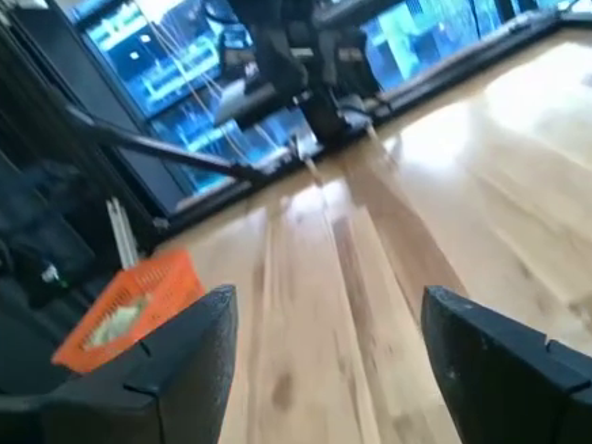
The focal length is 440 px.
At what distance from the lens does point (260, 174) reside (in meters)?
0.764

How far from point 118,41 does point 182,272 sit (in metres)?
3.087

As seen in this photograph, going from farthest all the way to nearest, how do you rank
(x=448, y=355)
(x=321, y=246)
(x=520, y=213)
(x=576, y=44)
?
(x=576, y=44)
(x=321, y=246)
(x=520, y=213)
(x=448, y=355)

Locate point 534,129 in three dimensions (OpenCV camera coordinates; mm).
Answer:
(249, -96, 461)

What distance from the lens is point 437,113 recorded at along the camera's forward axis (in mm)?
640

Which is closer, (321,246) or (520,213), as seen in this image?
(520,213)

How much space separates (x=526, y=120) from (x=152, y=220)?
0.593m

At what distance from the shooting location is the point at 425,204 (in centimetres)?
44.6

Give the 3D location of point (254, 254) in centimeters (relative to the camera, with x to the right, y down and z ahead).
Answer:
(-5.2, 4.1, 54.9)

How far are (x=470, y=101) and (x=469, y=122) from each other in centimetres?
7.8

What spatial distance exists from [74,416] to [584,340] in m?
0.275

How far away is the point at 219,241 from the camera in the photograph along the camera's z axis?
645mm

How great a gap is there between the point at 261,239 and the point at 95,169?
325mm

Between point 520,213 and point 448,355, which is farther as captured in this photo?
point 520,213

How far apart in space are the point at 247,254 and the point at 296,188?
159mm

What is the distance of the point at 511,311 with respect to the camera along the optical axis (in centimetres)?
28.3

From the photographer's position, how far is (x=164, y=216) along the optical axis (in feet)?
2.630

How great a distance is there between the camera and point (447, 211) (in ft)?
1.360

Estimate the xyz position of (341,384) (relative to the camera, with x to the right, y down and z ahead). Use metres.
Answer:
(0.031, 0.112, 0.302)

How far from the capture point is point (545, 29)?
68.6cm

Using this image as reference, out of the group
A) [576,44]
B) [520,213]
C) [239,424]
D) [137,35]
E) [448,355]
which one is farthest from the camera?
[137,35]

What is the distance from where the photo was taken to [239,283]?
504 mm
